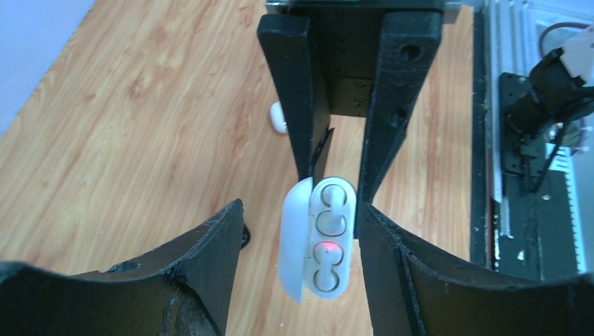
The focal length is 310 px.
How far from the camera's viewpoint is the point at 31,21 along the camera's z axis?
47.6 centimetres

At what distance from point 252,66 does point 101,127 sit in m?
0.26

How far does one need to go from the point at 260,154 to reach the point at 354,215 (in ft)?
1.07

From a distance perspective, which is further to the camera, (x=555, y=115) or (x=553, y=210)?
(x=553, y=210)

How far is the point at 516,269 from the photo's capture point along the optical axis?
42.3 centimetres

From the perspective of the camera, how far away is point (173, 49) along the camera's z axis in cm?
54.4

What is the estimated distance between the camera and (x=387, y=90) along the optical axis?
0.13 meters

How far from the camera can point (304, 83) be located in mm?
142

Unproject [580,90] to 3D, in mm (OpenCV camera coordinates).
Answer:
(356, -97, 380)

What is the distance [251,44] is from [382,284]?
0.54 meters

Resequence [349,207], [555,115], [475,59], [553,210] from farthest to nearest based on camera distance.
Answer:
[475,59], [553,210], [555,115], [349,207]

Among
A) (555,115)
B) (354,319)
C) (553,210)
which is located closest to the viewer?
(354,319)

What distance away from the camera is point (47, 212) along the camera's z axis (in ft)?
1.39

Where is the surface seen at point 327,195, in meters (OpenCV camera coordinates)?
(0.016, 0.015, 0.164)

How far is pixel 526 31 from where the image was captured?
1.986 ft

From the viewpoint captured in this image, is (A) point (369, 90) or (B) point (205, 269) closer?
(B) point (205, 269)

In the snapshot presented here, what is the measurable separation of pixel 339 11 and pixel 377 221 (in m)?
0.08

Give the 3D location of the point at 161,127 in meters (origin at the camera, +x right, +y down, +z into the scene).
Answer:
(-0.210, -0.063, 0.484)

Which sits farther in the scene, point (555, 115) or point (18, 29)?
point (18, 29)

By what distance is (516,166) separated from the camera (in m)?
0.48

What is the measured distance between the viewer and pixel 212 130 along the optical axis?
0.49m

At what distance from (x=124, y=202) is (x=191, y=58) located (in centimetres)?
26.6

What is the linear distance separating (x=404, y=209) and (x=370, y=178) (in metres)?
0.32
